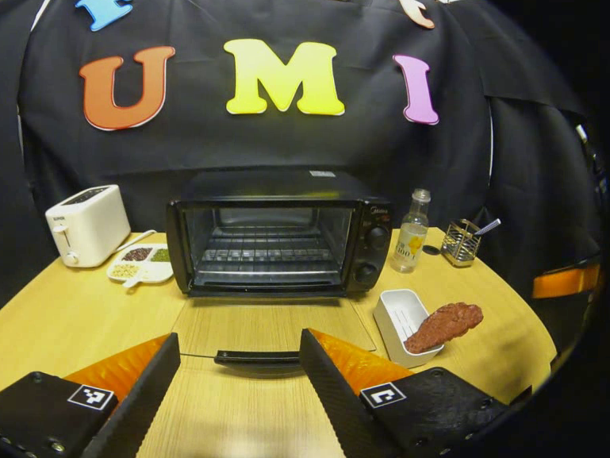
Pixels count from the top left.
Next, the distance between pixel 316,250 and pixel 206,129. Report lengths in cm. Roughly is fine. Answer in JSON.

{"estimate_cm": 44}

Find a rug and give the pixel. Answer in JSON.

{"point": null}

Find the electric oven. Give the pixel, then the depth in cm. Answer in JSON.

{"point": [280, 234], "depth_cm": 52}

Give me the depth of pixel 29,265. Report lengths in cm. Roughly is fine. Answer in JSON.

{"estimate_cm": 41}

